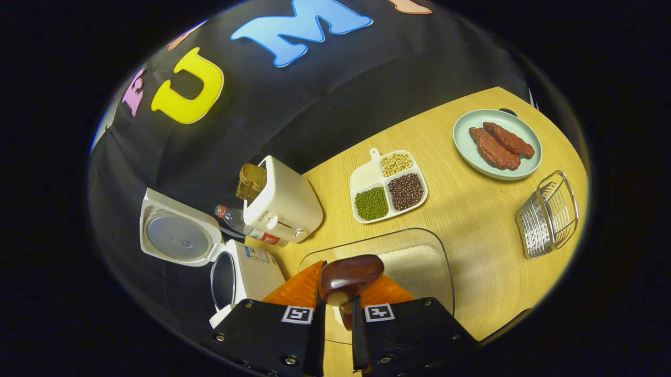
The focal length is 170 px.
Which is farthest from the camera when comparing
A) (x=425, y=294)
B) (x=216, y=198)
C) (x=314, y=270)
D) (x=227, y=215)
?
(x=216, y=198)

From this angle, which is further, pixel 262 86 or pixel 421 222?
pixel 262 86

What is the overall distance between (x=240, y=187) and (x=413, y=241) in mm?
362

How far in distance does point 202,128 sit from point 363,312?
673 millimetres

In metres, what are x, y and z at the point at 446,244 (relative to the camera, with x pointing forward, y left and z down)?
(0.213, -0.172, 0.093)

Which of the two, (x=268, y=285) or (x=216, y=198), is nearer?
(x=268, y=285)

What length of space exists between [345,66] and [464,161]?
1.342 ft

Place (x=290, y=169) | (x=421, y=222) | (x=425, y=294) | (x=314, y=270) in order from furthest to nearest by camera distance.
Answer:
(x=290, y=169)
(x=421, y=222)
(x=425, y=294)
(x=314, y=270)

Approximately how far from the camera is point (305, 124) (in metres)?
0.484

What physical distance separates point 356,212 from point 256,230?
243 mm

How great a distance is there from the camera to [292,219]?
339 millimetres

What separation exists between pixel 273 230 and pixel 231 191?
0.451m

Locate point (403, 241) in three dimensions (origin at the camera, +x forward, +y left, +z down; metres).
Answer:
(0.256, -0.111, 0.093)

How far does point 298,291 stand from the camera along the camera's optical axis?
0.294 ft

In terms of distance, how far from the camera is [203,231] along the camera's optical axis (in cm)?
28.8

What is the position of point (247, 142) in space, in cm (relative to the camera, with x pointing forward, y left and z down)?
(49.4, 30.5, -19.5)

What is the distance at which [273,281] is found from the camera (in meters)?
0.290

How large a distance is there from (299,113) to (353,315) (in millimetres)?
533

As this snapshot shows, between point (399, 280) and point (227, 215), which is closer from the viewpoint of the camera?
point (399, 280)

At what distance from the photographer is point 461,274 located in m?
0.170

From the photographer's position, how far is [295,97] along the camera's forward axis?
1.344 feet

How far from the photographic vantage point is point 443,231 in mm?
228

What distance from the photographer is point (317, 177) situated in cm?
52.1
